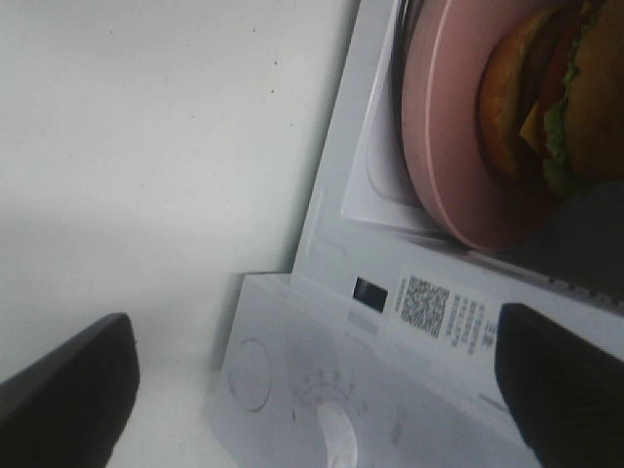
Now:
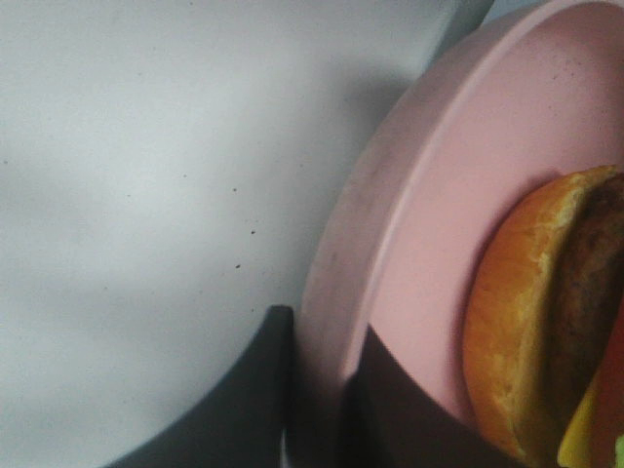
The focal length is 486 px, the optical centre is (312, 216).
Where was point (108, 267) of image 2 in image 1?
[193, 98]
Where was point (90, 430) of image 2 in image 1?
[206, 219]
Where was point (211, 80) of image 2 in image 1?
out of view
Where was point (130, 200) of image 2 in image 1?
[195, 47]
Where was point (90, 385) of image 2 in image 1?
[200, 185]
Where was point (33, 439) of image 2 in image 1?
[173, 224]
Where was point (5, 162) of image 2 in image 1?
[117, 26]
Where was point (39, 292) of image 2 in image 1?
[156, 116]
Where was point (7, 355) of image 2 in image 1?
[147, 162]
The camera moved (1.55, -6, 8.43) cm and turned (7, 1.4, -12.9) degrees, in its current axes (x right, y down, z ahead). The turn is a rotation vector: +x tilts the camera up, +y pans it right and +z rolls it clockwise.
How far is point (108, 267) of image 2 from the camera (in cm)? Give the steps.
Match in image 1: (193, 98)
Lens distortion: small
Without the rotation = (193, 98) rotated by (-7, -1.4, 12.9) degrees = (206, 134)
Disparity in y = 134 - 267 = -133 px
Pixels from centre = 134 - 216 = -82 px
Depth = (focal length × move down - pixels from centre × move ahead) / disparity = (486 × (-6) - (-82) × 8.43) / (-133) = (-2916 - (-691.26)) / (-133) = -2224.74 / (-133) = 16.7 cm
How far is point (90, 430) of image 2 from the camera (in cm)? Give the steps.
Match in image 1: (206, 219)
Lens distortion: small
Without the rotation = (206, 219) rotated by (-7, -1.4, 12.9) degrees = (188, 253)
Disparity in y = 253 - 430 = -177 px
Pixels from centre = 253 - 216 = 37 px
Depth = (focal length × move down - pixels from centre × move ahead) / disparity = (486 × (-6) - 37 × 8.43) / (-177) = (-2916 - 311.91) / (-177) = -3227.91 / (-177) = 18.2 cm
